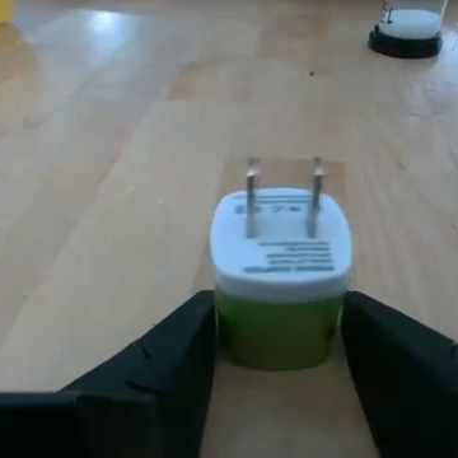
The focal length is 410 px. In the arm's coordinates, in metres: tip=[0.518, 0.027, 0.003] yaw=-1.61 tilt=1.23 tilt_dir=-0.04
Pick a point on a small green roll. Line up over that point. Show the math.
Small green roll: pixel (281, 318)
Going straight down, the gripper lands at: (278, 305)
Offset right in the picture ≈ 0.000 m
Offset up in the picture ≈ -0.017 m
Picture right, in the arm's axes = (cos(yaw), sin(yaw)) = (cos(-1.61), sin(-1.61)) = (-0.039, -0.999)
Picture up, in the arm's axes = (-sin(yaw), cos(yaw)) = (0.999, -0.039)
Move = offset right · picture right + offset up · picture up = 0.000 · (-0.039, -0.999) + (-0.017) · (0.999, -0.039) = (-0.017, 0.001) m
Goal = tip + move = (0.518, 0.027) + (-0.017, 0.001) = (0.501, 0.028) m
Distance to move = √((-0.017)² + 0.001²) = 0.017 m
Already lined up (within 0.02 m)? 0.017 < 0.02, so yes
